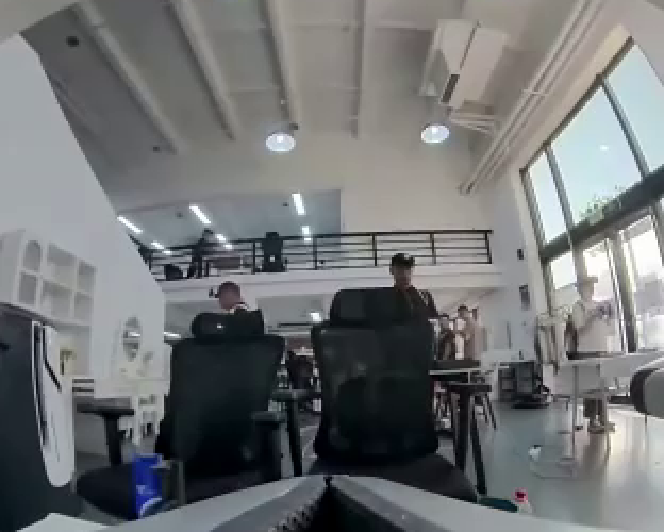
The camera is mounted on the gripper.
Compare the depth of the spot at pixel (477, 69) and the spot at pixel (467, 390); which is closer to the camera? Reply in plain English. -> Of the spot at pixel (477, 69) and the spot at pixel (467, 390), the shallower in depth is the spot at pixel (467, 390).
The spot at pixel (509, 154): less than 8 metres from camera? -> yep
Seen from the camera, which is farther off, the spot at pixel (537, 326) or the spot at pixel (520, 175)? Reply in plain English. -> When the spot at pixel (537, 326) and the spot at pixel (520, 175) are compared by camera distance, the farther is the spot at pixel (520, 175).
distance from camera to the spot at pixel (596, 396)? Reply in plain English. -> In this image, the depth of the spot at pixel (596, 396) is roughly 2.29 metres.
